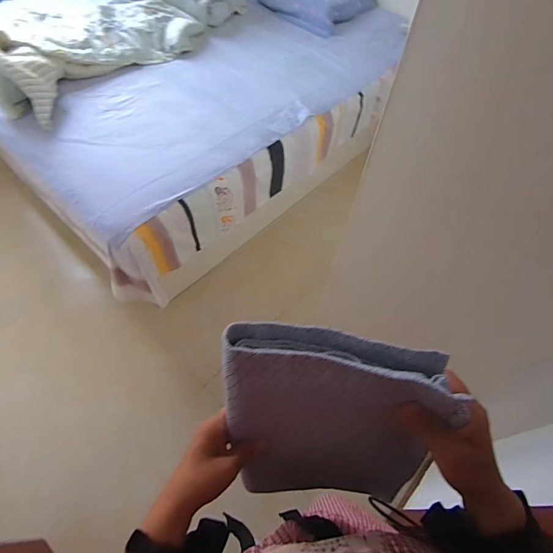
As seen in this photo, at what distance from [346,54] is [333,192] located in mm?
680

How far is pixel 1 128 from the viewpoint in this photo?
142.4 centimetres

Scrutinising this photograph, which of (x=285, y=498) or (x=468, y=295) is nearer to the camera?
(x=468, y=295)

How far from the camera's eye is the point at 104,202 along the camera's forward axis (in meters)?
1.287

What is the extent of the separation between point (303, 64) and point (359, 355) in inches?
74.81

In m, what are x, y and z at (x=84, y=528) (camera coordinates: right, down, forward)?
(-0.687, 0.904, 1.323)

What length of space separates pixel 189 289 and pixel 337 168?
3.311 feet

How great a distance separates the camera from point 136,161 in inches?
53.86

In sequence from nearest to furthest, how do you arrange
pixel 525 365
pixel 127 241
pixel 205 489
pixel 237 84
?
pixel 205 489, pixel 525 365, pixel 127 241, pixel 237 84

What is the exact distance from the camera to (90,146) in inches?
55.50

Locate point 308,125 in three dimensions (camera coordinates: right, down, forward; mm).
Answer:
(141, -665, 1622)

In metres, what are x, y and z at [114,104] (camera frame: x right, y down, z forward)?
(-0.681, -0.722, 1.555)

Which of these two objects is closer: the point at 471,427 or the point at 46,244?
the point at 471,427

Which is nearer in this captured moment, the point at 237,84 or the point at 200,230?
the point at 200,230

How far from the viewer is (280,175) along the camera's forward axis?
163.8 cm

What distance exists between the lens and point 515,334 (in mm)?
751

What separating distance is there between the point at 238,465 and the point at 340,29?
2.246 metres

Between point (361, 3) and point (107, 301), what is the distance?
217.7 centimetres

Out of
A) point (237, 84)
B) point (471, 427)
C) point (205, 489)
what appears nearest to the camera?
point (471, 427)

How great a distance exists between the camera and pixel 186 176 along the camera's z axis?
1335mm

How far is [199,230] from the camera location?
1.441 m

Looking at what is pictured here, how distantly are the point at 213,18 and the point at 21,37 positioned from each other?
3.009 feet

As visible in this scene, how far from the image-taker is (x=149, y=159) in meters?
1.369
